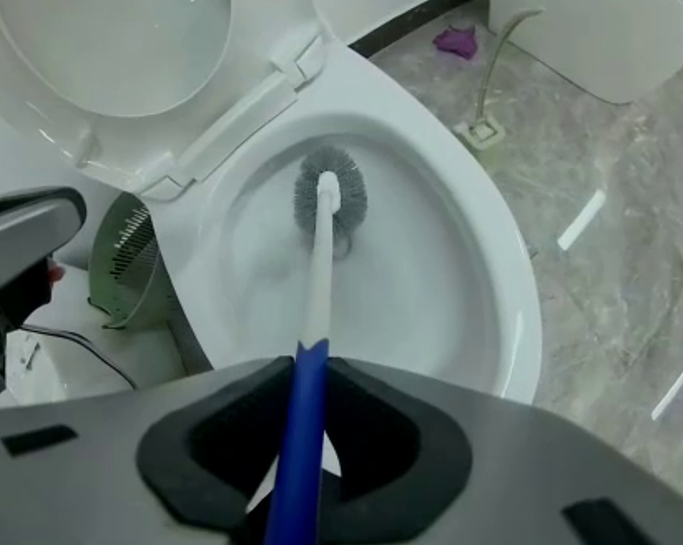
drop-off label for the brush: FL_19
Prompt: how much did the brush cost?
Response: can't tell from the photo

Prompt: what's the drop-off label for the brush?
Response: FL_19

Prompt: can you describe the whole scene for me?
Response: a gripper is holding a brush with a blue and white handle, and its grey bristles are inside a white toilet bowl with the lid up. a green basket with slots sits off to the left, and the shiny grey floor on the right has a small purple scrap on it.

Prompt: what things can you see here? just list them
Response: toilet, brush, green basket, purple scrap, tiled floor, gripper

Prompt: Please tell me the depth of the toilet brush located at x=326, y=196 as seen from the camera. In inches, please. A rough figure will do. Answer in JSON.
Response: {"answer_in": 9}

